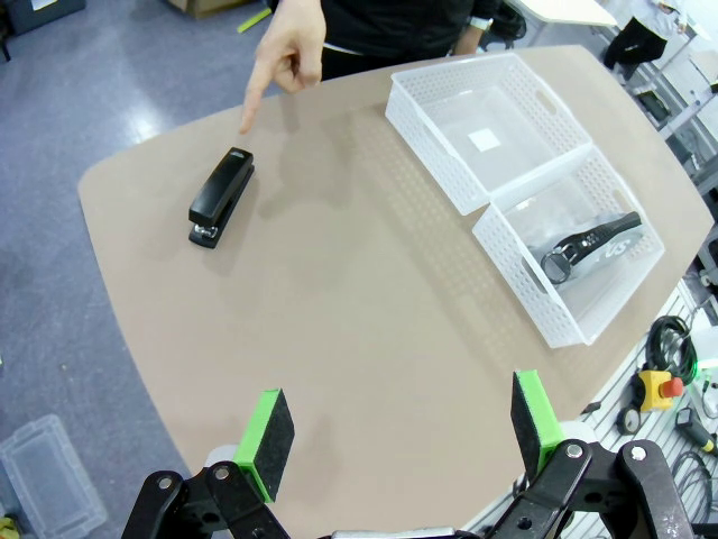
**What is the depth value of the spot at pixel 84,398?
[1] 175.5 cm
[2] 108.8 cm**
[2]

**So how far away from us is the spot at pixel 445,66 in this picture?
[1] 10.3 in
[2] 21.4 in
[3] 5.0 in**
[2]

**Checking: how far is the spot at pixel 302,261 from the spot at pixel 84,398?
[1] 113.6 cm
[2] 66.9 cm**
[1]

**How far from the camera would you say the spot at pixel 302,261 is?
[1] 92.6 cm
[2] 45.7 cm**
[2]

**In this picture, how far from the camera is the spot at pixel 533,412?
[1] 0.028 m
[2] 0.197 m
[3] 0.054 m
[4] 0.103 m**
[4]

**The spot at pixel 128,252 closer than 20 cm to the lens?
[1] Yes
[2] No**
[2]

